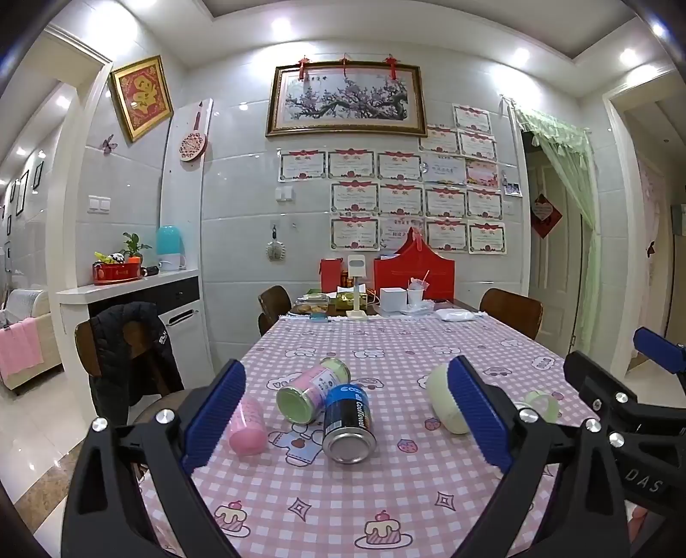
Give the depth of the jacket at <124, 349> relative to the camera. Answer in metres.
0.687

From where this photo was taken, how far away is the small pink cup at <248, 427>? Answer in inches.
11.1

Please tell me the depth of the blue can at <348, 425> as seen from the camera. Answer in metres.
0.280

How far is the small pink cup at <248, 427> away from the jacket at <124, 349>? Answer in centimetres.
78.7

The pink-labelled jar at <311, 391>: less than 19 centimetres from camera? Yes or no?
No

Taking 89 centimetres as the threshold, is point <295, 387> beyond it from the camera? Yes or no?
No

